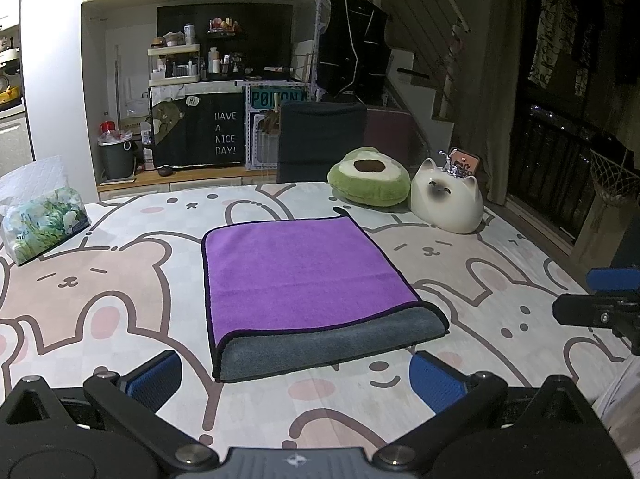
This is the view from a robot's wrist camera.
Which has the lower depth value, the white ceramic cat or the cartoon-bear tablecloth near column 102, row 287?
the cartoon-bear tablecloth
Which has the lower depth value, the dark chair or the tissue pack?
the tissue pack
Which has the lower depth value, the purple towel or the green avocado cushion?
the purple towel
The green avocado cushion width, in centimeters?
17 cm
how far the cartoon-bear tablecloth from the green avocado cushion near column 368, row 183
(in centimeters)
53 cm
